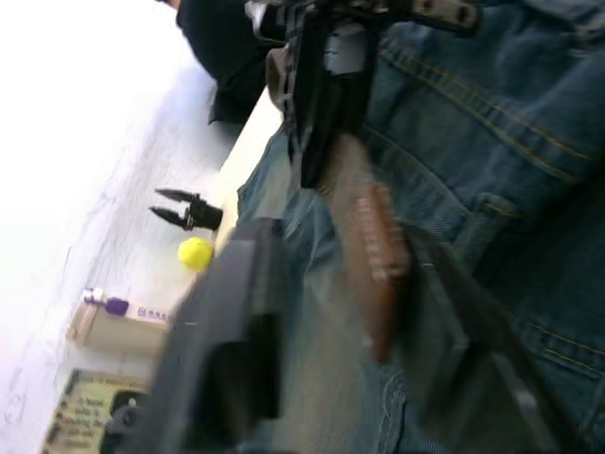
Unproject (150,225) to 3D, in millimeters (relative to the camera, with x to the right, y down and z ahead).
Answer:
(-308, 0, 767)

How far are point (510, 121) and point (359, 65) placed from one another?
7.2 centimetres

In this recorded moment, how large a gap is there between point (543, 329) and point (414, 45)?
0.574ft

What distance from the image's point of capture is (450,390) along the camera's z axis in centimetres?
6.4

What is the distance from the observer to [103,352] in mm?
573

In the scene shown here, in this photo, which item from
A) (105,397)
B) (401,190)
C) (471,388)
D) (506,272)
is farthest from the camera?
(105,397)

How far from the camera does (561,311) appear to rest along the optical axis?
0.433ft

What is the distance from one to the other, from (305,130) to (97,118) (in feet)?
2.853

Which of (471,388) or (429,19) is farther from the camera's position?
(429,19)

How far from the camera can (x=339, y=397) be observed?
0.221 meters

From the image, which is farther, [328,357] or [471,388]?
[328,357]

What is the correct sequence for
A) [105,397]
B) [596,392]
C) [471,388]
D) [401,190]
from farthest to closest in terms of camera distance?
[105,397] > [401,190] > [596,392] > [471,388]

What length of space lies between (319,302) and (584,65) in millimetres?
205

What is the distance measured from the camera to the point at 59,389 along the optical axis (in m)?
0.534

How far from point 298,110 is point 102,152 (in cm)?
79.5

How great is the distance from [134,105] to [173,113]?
0.097m

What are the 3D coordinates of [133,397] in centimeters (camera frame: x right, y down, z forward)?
(-24.4, 25.3, 54.1)

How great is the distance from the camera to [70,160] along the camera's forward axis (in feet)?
2.562

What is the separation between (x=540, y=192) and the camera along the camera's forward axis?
0.464 ft

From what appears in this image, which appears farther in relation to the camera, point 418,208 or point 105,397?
point 105,397

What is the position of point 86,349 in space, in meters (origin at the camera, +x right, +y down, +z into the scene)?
(-0.330, 0.192, 0.569)

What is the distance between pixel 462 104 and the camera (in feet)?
0.625

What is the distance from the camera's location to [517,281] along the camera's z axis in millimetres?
151
